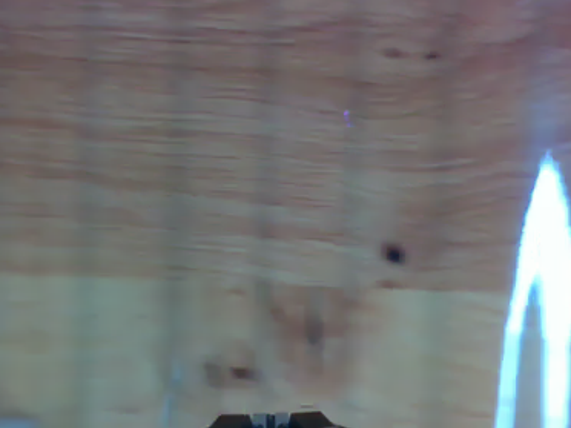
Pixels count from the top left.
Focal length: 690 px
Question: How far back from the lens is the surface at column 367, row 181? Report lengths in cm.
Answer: Estimated at 31.2 centimeters.

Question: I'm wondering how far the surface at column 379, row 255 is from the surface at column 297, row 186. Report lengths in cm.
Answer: ~4.9 centimeters

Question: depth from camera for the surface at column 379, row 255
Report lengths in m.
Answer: Estimated at 0.312 meters.

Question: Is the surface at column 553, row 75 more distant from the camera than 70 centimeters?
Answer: No.

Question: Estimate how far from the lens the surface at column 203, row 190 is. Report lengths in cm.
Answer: About 31.2 centimeters.

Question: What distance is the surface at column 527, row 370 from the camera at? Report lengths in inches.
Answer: Around 12.2 inches.

